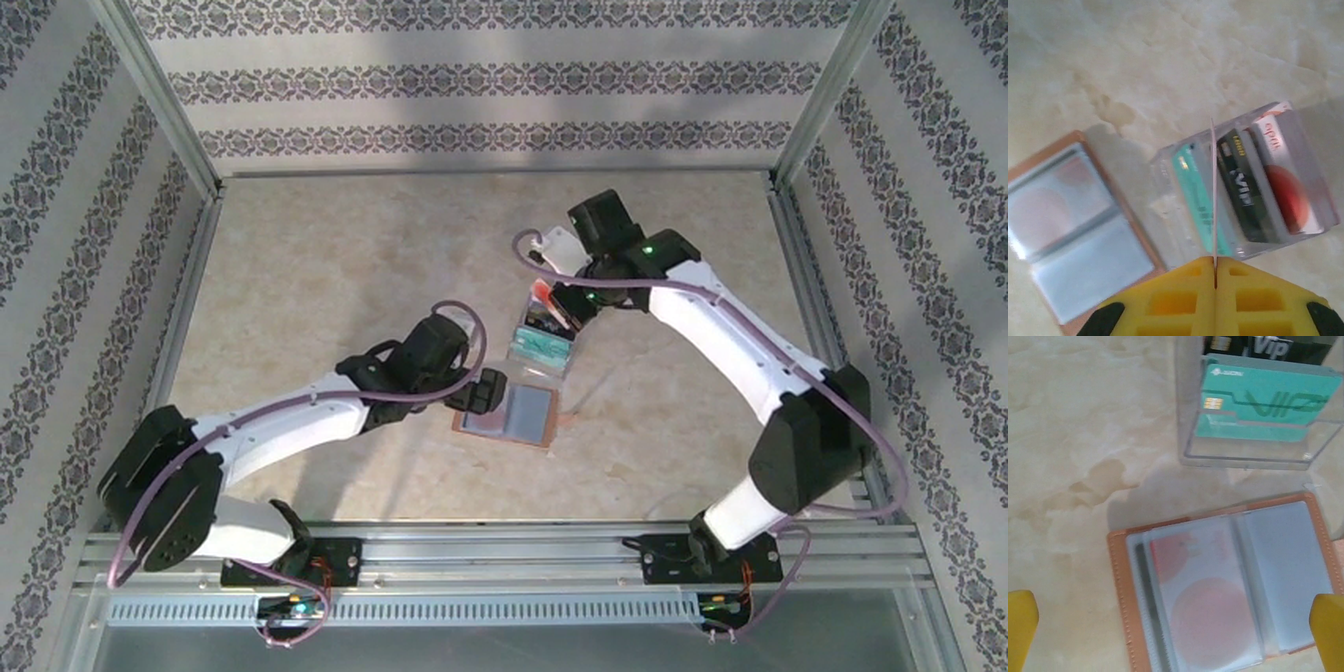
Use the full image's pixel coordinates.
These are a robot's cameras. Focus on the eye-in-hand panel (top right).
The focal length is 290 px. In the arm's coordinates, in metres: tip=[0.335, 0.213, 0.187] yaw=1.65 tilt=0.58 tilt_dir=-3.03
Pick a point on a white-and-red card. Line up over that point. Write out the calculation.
White-and-red card: at (1284, 176)
Where the gripper would land: (1214, 233)
Error right in the image ~ 0.049 m
Error up in the image ~ 0.041 m
Image right, in the arm's axes = (cos(yaw), sin(yaw)) = (cos(1.65), sin(1.65)) = (-0.079, 0.997)
Image up, in the arm's axes = (-sin(yaw), cos(yaw)) = (-0.997, -0.079)
Move = error right * image right + error up * image up = 0.049 * (-0.079, 0.997) + 0.041 * (-0.997, -0.079) = (-0.045, 0.046) m
Goal = tip + move = (0.335, 0.213) + (-0.045, 0.046) = (0.290, 0.259) m
Length of the move = sqrt((-0.045)**2 + 0.046**2) = 0.064 m
Lined up already (within 0.02 m)? 0.064 >= 0.02, so no
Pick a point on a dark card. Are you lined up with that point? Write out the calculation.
Dark card: at (1241, 187)
Where the gripper would land: (1214, 233)
Error right in the image ~ 0.021 m
Error up in the image ~ 0.034 m
Image right, in the arm's axes = (cos(yaw), sin(yaw)) = (cos(1.65), sin(1.65)) = (-0.079, 0.997)
Image up, in the arm's axes = (-sin(yaw), cos(yaw)) = (-0.997, -0.079)
Move = error right * image right + error up * image up = 0.021 * (-0.079, 0.997) + 0.034 * (-0.997, -0.079) = (-0.036, 0.018) m
Goal = tip + move = (0.335, 0.213) + (-0.036, 0.018) = (0.299, 0.231) m
Length of the move = sqrt((-0.036)**2 + 0.018**2) = 0.040 m
Lined up (within 0.02 m)? 0.040 >= 0.02, so no
